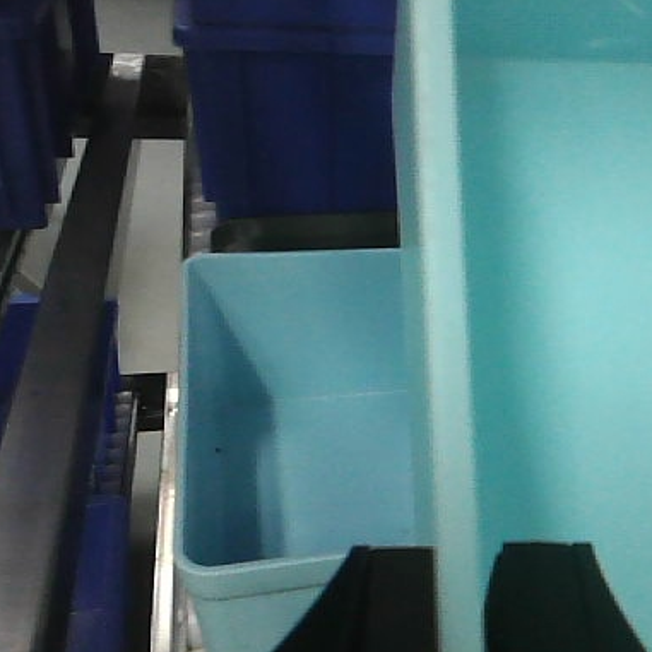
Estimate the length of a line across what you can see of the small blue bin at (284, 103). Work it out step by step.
True size ≈ 15.2 cm
Opposite edges: (284, 28), (286, 213)
Size in the image = √((286 - 284)² + (213 - 28)²) = 185 px
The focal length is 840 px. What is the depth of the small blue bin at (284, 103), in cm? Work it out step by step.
Distance = focal length · true size / size in the image = 840 · 15.2 / 185 = 69.0 cm
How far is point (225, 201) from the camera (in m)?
0.720
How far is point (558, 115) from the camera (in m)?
0.216
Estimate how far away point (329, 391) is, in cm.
56.4
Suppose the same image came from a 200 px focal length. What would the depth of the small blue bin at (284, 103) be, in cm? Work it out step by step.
Distance = focal length · true size / size in the image = 200 · 15.2 / 185 = 16.4 cm
